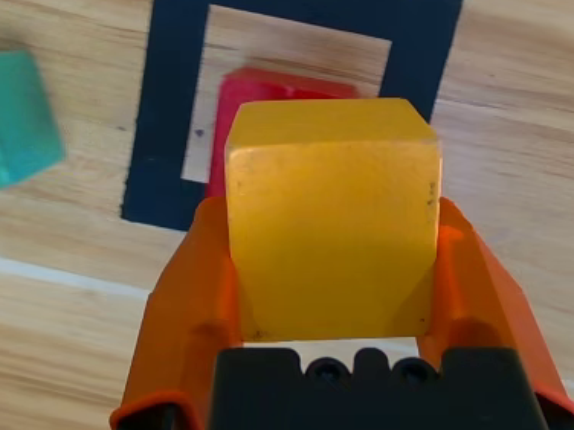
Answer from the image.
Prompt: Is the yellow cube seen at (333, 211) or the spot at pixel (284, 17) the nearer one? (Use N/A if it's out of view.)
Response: yellow cube seen at (333, 211)

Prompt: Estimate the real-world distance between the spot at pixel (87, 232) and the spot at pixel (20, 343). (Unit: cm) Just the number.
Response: 5.8

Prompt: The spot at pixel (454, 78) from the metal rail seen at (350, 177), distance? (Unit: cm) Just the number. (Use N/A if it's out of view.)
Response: N/A

